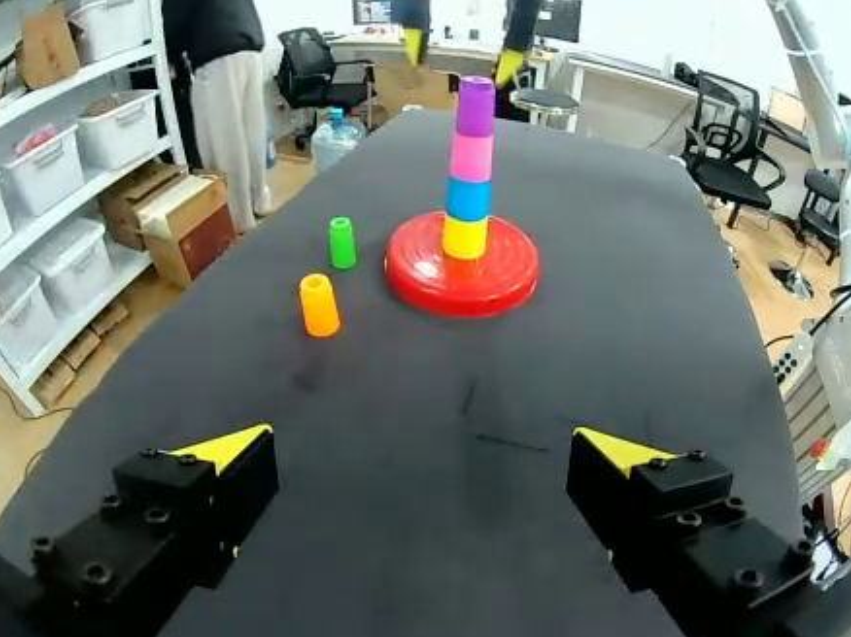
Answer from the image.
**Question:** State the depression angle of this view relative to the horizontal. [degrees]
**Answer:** 43 deg

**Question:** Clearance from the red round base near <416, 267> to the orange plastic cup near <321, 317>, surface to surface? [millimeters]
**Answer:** 70 mm

